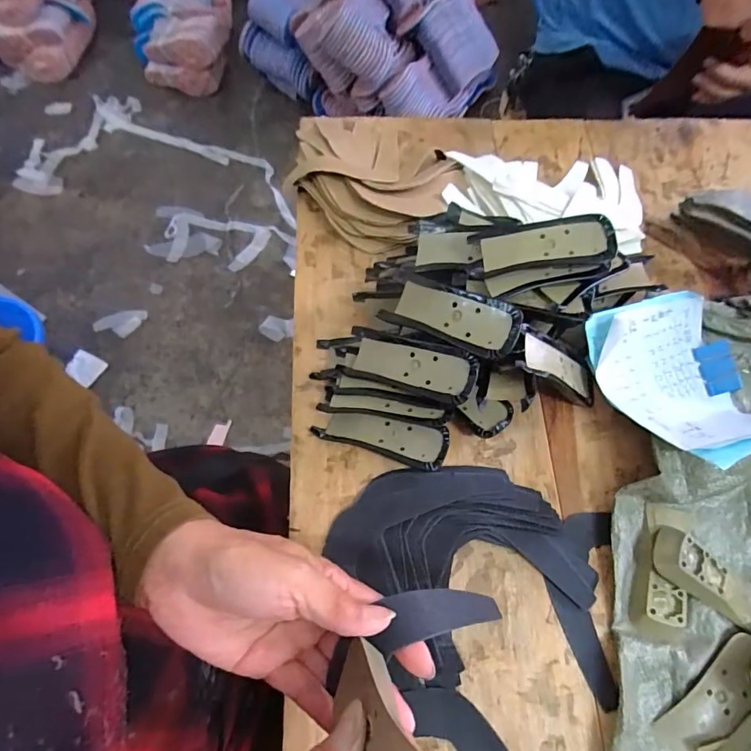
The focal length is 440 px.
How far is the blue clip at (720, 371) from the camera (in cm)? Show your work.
Endpoints: (708, 342), (726, 393)
Actual size ≈ 5.4 cm
Size in the image = √((726 − 708)² + (393 − 342)²) = 54 px
Depth = focal length × actual size ÷ size in the image = 440 × 5.4 ÷ 54 = 44.0 cm
